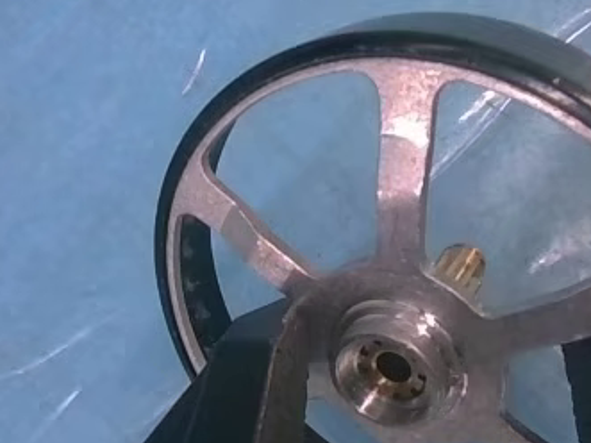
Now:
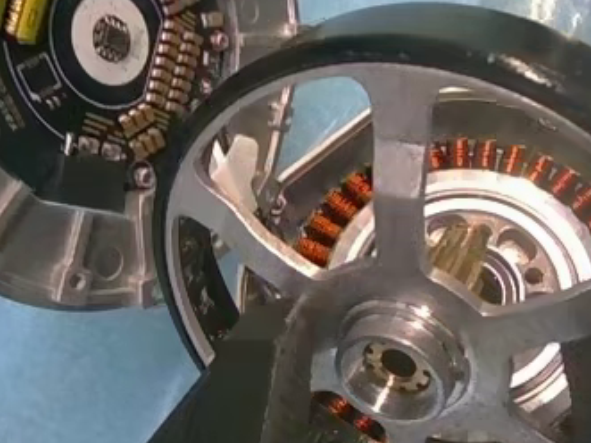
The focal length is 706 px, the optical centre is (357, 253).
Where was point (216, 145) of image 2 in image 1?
moved
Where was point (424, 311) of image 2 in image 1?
moved
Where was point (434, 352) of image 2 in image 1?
moved
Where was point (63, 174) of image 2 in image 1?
out of view
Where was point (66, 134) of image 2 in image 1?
out of view
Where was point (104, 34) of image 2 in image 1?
out of view
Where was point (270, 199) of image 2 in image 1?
moved
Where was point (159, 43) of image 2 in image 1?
out of view
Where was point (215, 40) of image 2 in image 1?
out of view
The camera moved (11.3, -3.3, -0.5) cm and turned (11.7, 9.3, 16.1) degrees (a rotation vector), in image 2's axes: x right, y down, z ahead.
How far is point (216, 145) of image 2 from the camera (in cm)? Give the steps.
Same point in image 1: it moved, so can't triangulate
Depth by eye ≈ 12.3 cm
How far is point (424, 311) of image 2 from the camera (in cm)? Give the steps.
Same point in image 1: it moved, so can't triangulate
Depth by eye ≈ 9.8 cm
